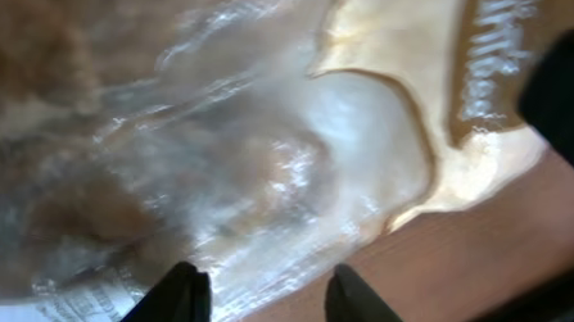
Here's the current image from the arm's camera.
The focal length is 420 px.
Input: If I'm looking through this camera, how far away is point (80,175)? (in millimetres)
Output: 75
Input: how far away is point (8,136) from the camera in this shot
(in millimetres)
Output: 64
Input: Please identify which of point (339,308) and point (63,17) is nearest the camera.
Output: point (63,17)
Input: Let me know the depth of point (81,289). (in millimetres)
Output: 85
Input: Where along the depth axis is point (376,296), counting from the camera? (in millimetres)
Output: 79
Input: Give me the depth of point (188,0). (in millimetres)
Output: 67
